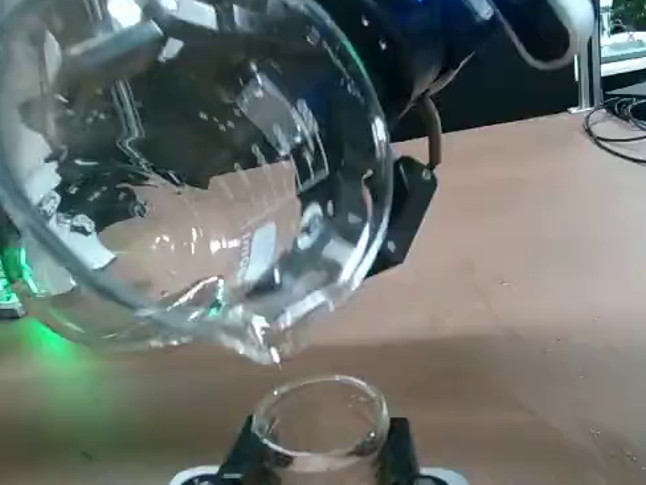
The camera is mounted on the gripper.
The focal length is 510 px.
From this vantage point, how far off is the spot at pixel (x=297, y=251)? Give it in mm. 203
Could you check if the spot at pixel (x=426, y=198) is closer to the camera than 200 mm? No.
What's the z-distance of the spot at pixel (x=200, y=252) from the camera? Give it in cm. 25.1
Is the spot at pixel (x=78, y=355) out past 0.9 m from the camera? No.
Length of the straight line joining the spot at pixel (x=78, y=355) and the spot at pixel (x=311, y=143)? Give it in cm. 49.1
